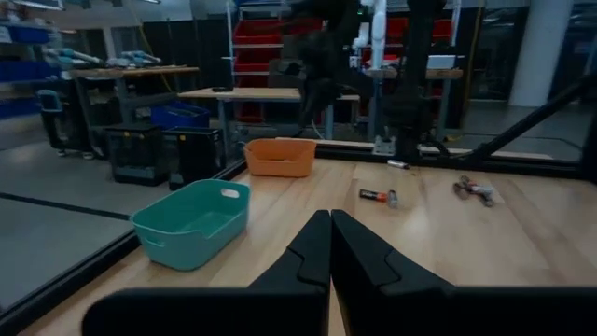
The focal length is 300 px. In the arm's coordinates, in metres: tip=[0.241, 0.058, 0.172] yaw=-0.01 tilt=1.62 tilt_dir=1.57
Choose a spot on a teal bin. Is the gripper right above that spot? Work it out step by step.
Teal bin: pixel (169, 233)
Going straight down, the gripper lands: below the picture
Offset right in the picture ≈ -0.163 m
Offset up in the picture ≈ 0.212 m
Picture right, in the arm's axes = (cos(yaw), sin(yaw)) = (cos(-0.01), sin(-0.01)) = (1.000, -0.010)
Picture up, in the arm's axes = (-sin(yaw), cos(yaw)) = (0.010, 1.000)
Move = offset right × picture right + offset up × picture up = -0.163 × (1.000, -0.010) + 0.212 × (0.010, 1.000) = (-0.161, 0.214) m
Target = tip + move = (0.241, 0.058) + (-0.161, 0.214) = (0.080, 0.272) m
Length of the move = √((-0.161)² + 0.214²) = 0.268 m
Lined up (within 0.02 m)? 0.268 ≥ 0.02, so no
